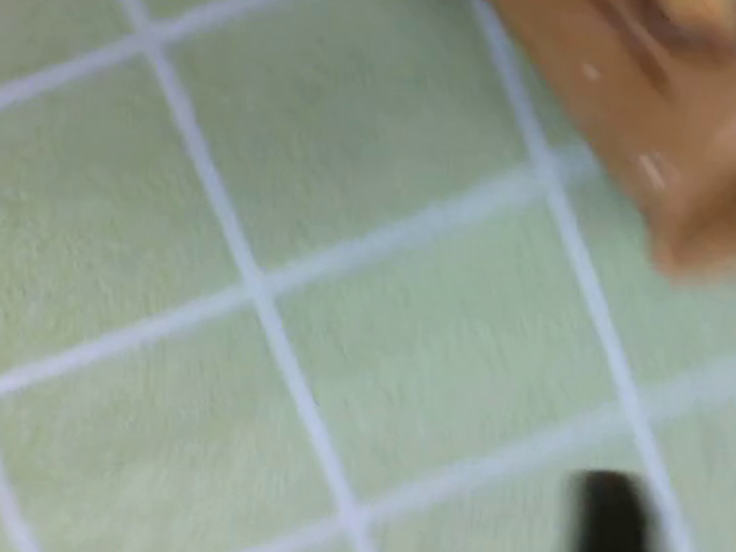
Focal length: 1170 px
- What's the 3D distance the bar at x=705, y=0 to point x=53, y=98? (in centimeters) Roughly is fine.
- That's roughly 9 centimeters.
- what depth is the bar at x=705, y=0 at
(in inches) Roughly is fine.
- It's roughly 6 inches from the lens.
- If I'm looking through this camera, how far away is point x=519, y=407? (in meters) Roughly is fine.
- 0.18 meters, roughly.
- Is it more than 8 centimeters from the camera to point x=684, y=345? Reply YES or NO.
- YES
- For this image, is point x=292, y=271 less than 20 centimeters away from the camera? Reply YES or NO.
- YES
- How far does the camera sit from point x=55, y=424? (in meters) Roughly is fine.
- About 0.18 meters from the camera.
